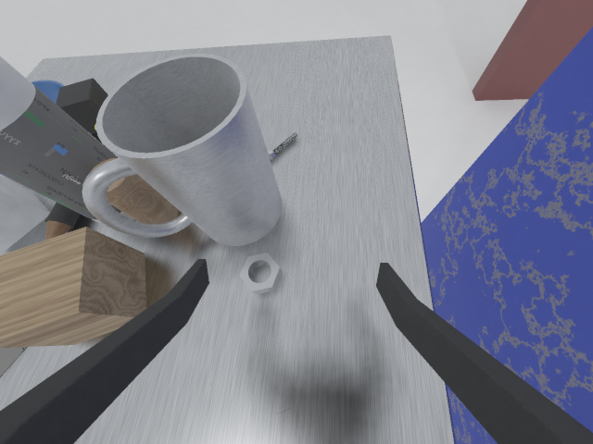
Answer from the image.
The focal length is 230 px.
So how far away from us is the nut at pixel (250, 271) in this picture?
About 17.3 centimetres.
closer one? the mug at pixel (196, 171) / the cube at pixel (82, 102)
The mug.
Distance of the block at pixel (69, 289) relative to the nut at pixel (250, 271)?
About 10.3 centimetres.
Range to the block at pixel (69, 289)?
About 13.1 centimetres.
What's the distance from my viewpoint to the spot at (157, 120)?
About 14.6 centimetres.
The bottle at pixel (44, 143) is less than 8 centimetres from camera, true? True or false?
False.
